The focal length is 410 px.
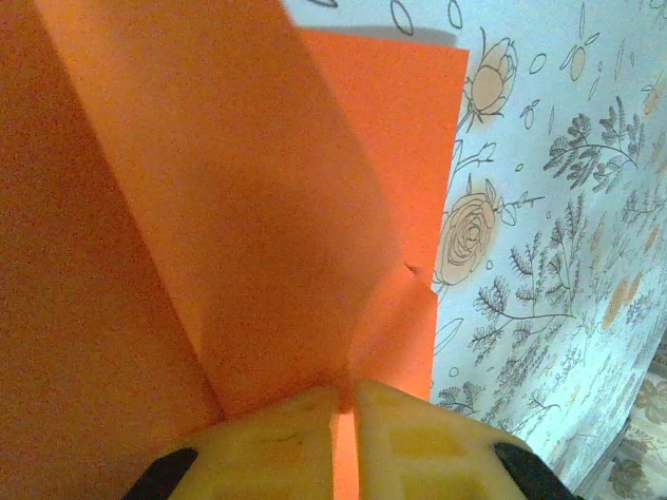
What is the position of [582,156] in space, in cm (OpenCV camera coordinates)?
(9.0, -3.4, 14.7)

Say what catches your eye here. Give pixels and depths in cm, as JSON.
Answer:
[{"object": "paper", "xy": [228, 207], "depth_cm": 6.3}]

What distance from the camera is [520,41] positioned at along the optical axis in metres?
0.098

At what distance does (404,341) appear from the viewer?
0.323 feet

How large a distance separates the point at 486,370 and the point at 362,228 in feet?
0.334

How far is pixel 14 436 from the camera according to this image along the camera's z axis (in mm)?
53

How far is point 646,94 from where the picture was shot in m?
0.172

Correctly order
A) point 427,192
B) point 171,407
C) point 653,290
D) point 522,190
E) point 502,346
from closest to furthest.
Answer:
1. point 171,407
2. point 427,192
3. point 522,190
4. point 502,346
5. point 653,290

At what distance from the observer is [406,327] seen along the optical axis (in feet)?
0.320

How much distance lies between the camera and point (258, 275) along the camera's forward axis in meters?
0.070

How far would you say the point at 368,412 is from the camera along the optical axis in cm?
7.3

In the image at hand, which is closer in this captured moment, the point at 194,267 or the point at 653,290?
the point at 194,267

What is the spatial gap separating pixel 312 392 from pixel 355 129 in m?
0.052

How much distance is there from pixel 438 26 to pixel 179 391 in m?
0.080

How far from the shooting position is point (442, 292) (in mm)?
112

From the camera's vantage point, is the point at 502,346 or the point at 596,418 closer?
the point at 502,346

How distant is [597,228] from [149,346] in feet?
0.648

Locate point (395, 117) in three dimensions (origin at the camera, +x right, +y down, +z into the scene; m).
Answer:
(0.011, -0.024, 0.076)
